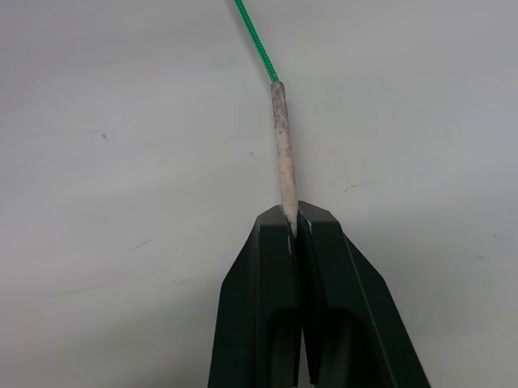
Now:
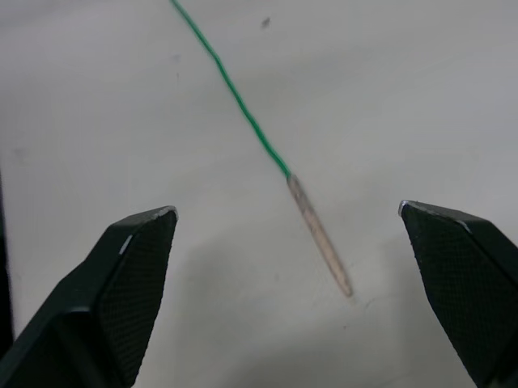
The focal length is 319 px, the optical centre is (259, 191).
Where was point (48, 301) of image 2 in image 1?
on the gripper
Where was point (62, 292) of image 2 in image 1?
on the gripper
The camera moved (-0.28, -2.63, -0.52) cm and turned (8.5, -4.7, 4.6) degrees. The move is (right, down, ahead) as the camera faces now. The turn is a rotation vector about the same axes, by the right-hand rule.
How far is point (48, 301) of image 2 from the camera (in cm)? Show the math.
Same point in image 1: it moves with the camera, so can't triangulate
Depth by eye ~ 5.7 cm
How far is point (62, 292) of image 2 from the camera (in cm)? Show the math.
Same point in image 1: it moves with the camera, so can't triangulate
Depth by eye ~ 5.8 cm
